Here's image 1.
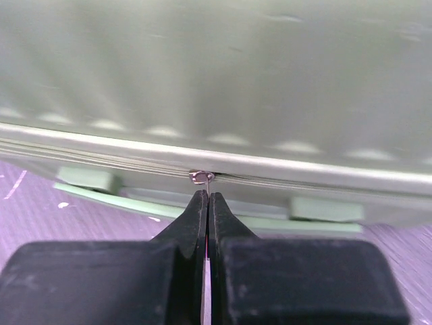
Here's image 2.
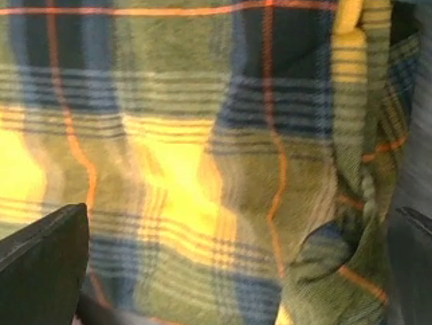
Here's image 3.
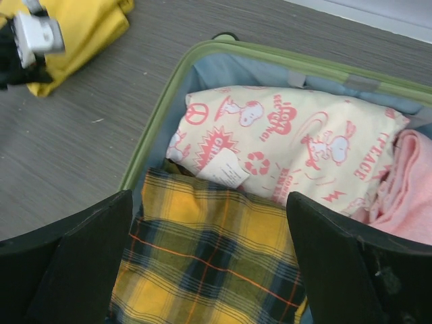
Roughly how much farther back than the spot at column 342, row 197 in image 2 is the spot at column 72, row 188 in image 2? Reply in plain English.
The spot at column 72, row 188 in image 2 is farther by 7.1 cm.
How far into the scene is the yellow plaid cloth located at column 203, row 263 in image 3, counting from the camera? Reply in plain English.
About 31.3 cm from the camera.
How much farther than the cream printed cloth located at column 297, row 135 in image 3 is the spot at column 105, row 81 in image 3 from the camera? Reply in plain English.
Close to 19.4 cm.
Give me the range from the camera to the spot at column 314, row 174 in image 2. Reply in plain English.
Roughly 15.9 cm from the viewpoint.
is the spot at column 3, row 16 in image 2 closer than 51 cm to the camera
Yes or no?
yes
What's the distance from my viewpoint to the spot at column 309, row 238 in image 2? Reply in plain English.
Around 15.9 cm.
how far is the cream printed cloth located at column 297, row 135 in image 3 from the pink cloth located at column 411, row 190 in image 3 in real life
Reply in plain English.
I get 13.9 cm.
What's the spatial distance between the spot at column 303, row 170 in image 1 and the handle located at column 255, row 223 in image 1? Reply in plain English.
Straight line: 6.2 cm.
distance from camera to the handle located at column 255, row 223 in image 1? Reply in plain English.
Estimated at 17.5 cm.
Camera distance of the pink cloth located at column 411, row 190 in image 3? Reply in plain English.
I'd estimate 29.0 cm.
